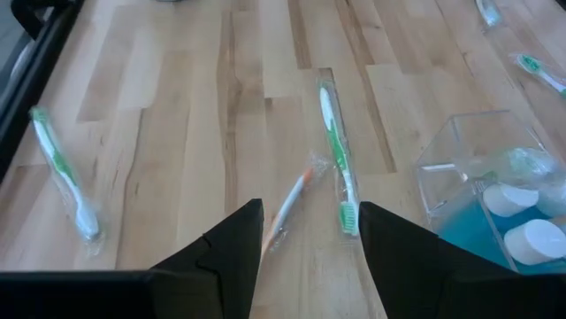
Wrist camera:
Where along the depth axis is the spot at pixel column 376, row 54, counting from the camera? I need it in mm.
378
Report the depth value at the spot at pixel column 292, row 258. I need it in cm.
25.1
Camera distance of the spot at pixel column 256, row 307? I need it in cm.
23.2
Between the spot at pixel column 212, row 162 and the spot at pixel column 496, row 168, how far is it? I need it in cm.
24.6
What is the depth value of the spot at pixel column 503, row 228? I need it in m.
0.191
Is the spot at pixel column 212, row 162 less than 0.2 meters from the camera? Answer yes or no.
No
